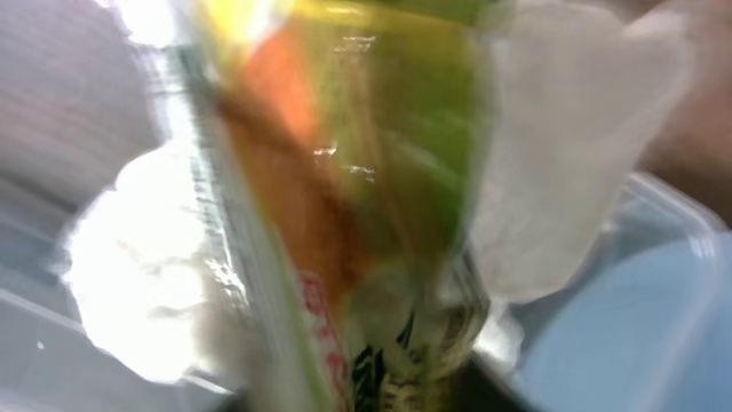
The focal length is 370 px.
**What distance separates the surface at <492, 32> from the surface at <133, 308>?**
23.8 cm

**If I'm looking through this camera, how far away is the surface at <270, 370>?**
7.3 cm

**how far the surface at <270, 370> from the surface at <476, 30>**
19.3 cm

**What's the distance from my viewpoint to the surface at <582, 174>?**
21.1 cm

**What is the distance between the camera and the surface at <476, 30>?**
19.7 cm

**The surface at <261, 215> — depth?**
17.8 cm

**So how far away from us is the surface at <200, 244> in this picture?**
18.5 cm

